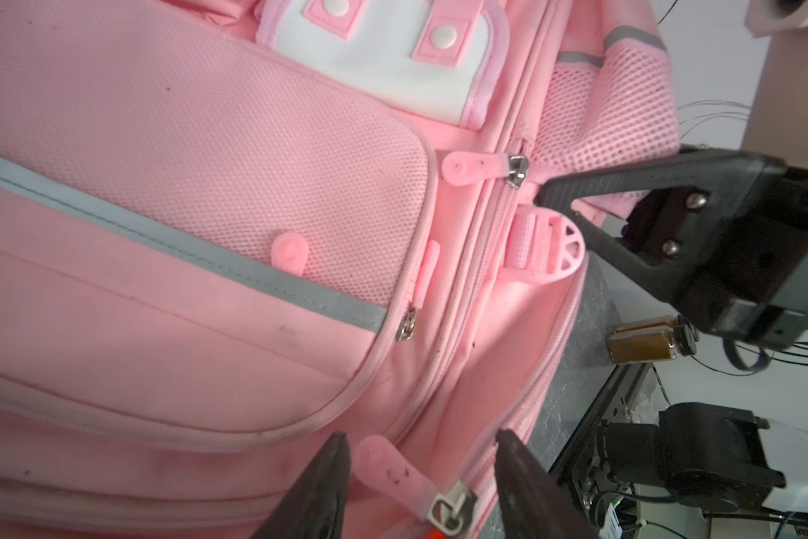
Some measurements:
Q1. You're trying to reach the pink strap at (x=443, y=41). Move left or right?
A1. I'd say right.

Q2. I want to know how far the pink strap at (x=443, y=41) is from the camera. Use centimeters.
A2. About 15 cm from the camera.

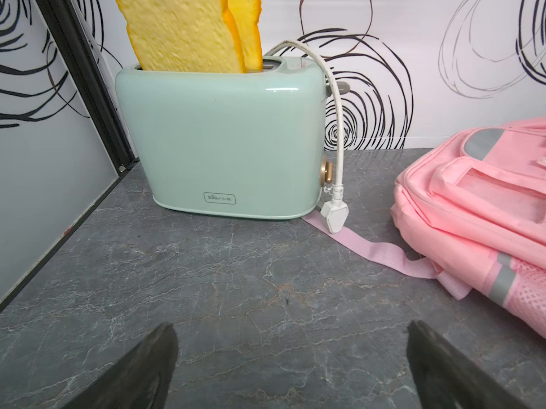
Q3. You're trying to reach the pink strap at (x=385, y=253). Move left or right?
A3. I'd say right.

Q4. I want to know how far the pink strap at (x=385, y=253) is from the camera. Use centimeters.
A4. About 27 cm from the camera.

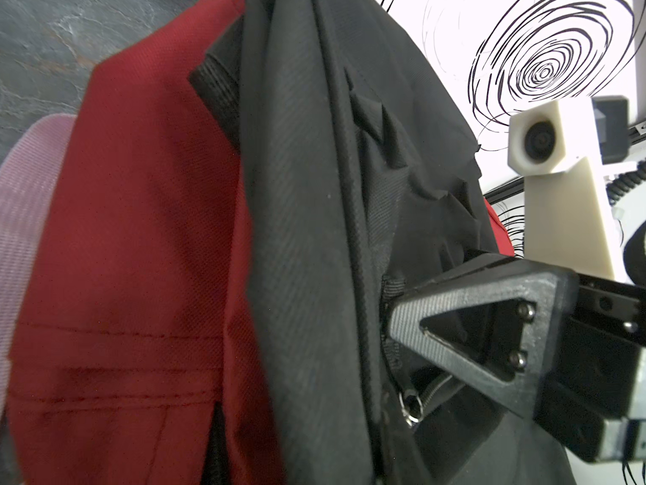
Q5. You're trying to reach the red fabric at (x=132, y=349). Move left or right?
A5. I'd say left.

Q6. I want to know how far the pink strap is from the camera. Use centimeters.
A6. About 13 cm from the camera.

